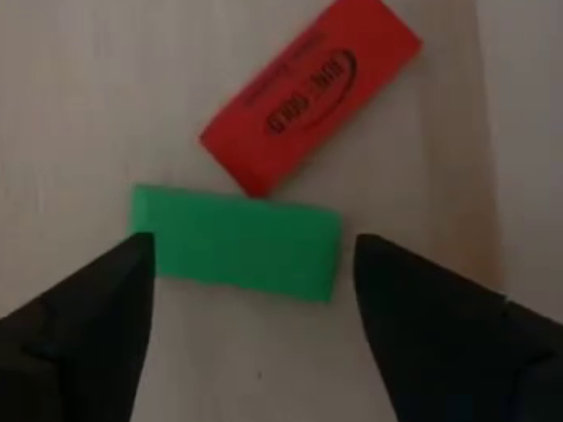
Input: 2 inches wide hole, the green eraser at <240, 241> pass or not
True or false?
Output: True
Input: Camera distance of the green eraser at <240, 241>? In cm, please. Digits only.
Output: 11.9
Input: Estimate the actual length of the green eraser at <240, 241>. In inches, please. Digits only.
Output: 1.9
